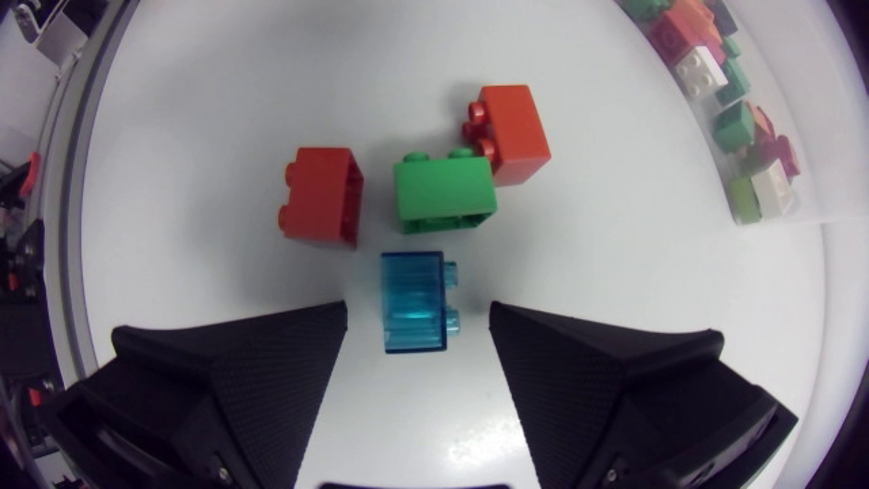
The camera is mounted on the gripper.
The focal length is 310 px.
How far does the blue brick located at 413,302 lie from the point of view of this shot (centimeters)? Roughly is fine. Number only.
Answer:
9
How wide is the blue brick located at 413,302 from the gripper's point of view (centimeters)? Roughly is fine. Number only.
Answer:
2
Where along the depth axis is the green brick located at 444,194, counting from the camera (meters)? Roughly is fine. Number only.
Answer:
0.10
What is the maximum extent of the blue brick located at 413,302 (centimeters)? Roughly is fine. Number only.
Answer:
3
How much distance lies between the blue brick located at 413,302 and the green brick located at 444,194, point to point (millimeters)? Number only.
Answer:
35
